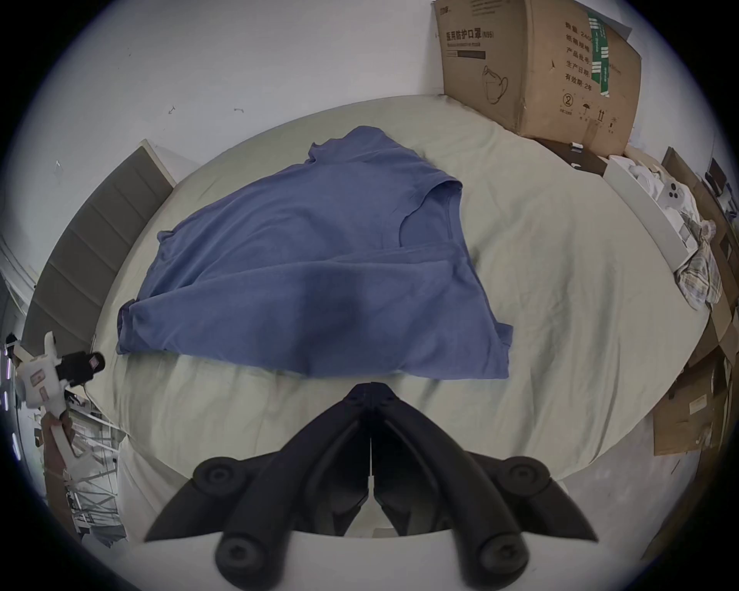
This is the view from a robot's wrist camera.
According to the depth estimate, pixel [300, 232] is 0.270 metres from the camera.
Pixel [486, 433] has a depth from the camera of 0.128 metres.
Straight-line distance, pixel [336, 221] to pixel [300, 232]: 0.049 metres.
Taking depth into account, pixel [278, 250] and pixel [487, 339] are 0.252 metres apart.
